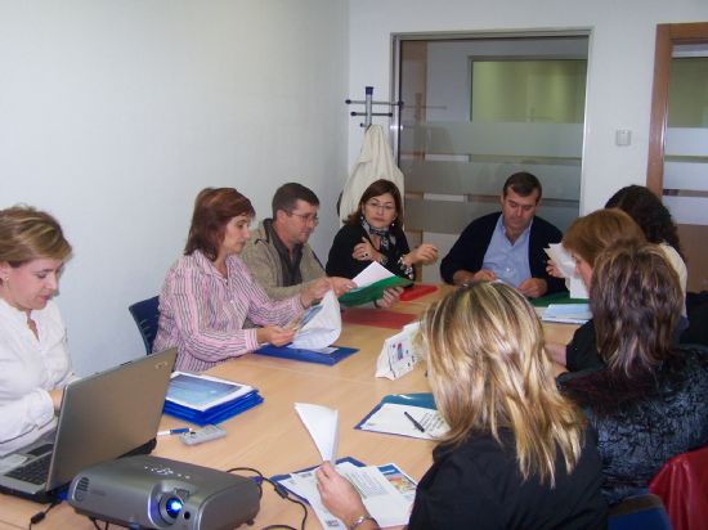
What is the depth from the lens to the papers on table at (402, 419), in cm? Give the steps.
Opposite edges: (367, 417), (447, 429)
Actual span across the view ~ 24.5 cm
Span in the image = sqrt((447 - 367)**2 + (429 - 417)**2) = 81 px
Focal length ~ 720 px
Depth = focal length * actual span / span in the image = 720 * 24.5 / 81 = 217.8 cm
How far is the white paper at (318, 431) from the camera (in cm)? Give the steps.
Opposite edges: (301, 402), (333, 463)
Actual span across the view ~ 18.7 cm
Span in the image = sqrt((333 - 301)**2 + (463 - 402)**2) = 69 px
Depth = focal length * actual span / span in the image = 720 * 18.7 / 69 = 195.1 cm
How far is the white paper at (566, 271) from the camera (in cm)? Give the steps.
Opposite edges: (553, 243), (584, 299)
Actual span across the view ~ 31.5 cm
Span in the image = sqrt((584 - 553)**2 + (299 - 243)**2) = 64 px
Depth = focal length * actual span / span in the image = 720 * 31.5 / 64 = 354.4 cm
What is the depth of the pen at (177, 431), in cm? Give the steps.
Opposite edges: (157, 434), (192, 429)
Actual span across the view ~ 10.0 cm
Span in the image = sqrt((192 - 157)**2 + (434 - 429)**2) = 35 px
Depth = focal length * actual span / span in the image = 720 * 10.0 / 35 = 205.7 cm
